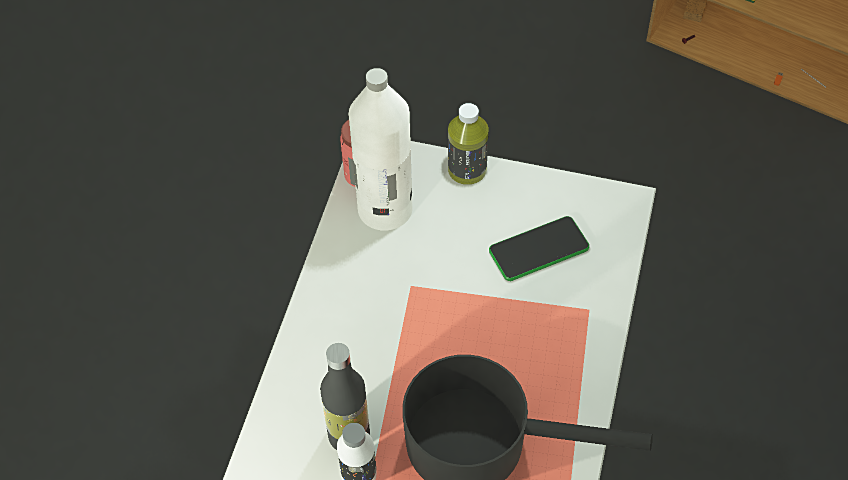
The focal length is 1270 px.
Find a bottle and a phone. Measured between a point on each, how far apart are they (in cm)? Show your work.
Bottle: at (356, 454), depth ≈ 166.9 cm
Phone: at (538, 248), depth ≈ 196.6 cm
Gap in the image plane ≈ 37.9 cm
Depth gap = 196.6 - 166.9 = 29.7 cm
Distance = √(gap in the image plane² + depth gap²) = √(37.9² + 29.7²) = 48.2 cm
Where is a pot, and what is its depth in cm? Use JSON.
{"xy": [481, 421], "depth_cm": 180.1}
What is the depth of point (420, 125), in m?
3.245
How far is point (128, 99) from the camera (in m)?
3.309
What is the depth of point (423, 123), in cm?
324.9
